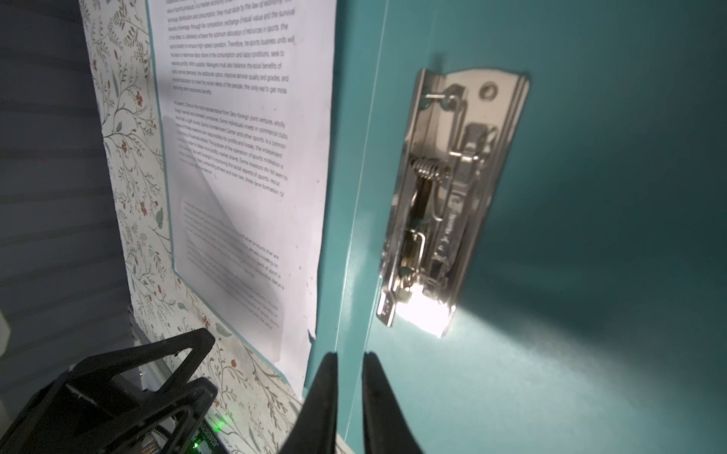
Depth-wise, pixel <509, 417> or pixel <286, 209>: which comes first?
Pixel <509, 417>
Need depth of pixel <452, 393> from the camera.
12 cm
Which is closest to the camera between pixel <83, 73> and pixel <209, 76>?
Pixel <209, 76>
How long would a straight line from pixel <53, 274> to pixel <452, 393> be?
59 cm
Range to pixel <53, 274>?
40 cm
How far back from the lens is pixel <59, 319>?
43 cm
